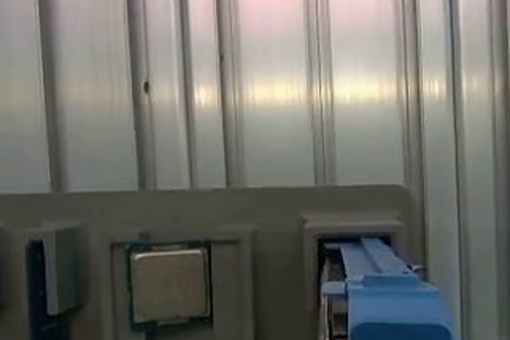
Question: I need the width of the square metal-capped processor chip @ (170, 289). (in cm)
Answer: About 3.3 centimetres

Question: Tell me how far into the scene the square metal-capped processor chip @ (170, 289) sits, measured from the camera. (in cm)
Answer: About 26.9 centimetres

